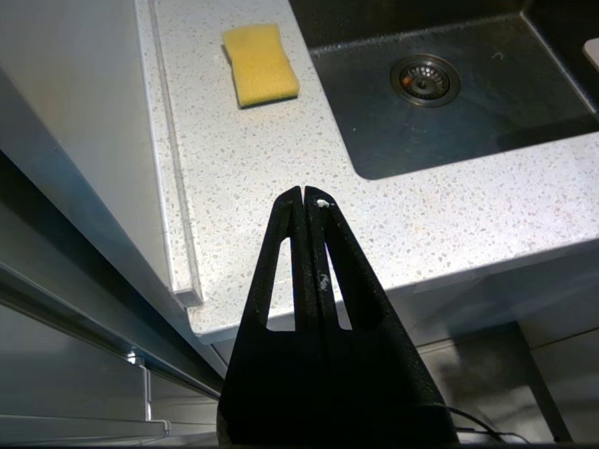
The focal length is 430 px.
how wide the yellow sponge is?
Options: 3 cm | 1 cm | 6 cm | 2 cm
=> 6 cm
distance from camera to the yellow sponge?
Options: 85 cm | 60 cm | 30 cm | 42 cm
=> 42 cm
